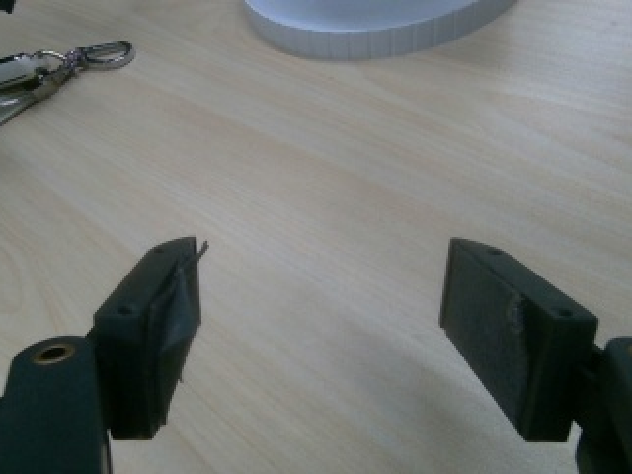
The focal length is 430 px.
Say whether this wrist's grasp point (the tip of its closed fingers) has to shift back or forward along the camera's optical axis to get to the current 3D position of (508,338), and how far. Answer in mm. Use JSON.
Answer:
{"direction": "back", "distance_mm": 33}

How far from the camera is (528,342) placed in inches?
2.95

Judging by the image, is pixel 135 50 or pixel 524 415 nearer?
pixel 524 415

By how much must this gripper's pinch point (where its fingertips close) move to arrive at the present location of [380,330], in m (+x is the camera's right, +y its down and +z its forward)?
(0.021, 0.025, 0.033)

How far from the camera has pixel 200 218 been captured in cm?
18.3

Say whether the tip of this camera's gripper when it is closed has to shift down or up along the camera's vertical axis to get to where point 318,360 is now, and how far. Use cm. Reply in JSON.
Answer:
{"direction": "down", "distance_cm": 3.5}

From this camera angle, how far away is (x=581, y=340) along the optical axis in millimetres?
70

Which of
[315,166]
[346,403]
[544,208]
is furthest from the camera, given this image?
[315,166]

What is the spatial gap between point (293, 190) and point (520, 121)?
0.099 metres

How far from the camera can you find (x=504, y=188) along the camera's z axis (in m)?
0.169

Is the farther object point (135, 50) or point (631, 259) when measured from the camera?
point (135, 50)

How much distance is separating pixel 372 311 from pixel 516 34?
0.158m

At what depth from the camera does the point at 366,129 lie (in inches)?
7.69

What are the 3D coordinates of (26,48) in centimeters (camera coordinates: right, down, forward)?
(-20.6, -13.5, 28.8)

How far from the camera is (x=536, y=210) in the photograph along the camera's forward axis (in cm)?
16.2

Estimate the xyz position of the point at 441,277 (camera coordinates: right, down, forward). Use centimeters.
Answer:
(4.3, 1.4, 15.3)

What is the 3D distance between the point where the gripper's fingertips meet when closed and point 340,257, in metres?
0.051

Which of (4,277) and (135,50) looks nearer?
(4,277)

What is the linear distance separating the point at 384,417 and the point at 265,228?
83 millimetres

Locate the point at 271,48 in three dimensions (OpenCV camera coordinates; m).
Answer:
(-0.025, -0.106, 0.239)

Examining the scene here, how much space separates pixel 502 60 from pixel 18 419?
224 millimetres

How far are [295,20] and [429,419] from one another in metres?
0.199

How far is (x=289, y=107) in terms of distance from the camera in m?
0.211

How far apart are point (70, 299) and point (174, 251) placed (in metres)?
0.113

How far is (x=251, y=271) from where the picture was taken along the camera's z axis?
0.165m

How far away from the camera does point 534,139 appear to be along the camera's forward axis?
0.179m

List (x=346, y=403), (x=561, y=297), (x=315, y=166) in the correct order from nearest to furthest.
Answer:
1. (x=561, y=297)
2. (x=346, y=403)
3. (x=315, y=166)
